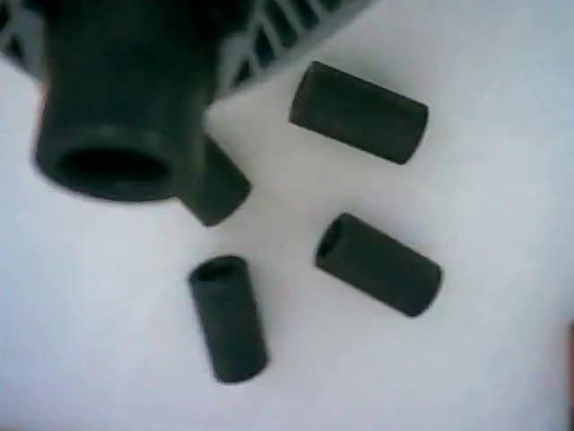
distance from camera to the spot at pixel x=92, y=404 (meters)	0.227
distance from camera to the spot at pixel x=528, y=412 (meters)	0.227
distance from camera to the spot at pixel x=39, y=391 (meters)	0.229
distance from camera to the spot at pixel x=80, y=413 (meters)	0.224
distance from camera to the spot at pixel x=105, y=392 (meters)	0.230
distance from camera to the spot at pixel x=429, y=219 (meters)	0.258
